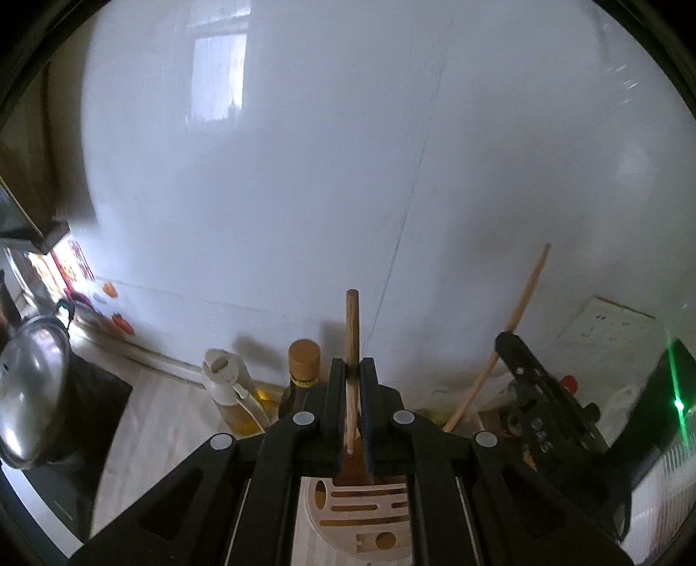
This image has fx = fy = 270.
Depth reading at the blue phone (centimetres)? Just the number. No blue phone visible
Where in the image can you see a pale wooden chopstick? 351,331
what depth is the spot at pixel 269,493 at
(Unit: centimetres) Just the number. 4.5
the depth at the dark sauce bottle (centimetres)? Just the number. 23.6
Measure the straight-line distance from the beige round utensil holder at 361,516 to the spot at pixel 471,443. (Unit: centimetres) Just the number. 17.9
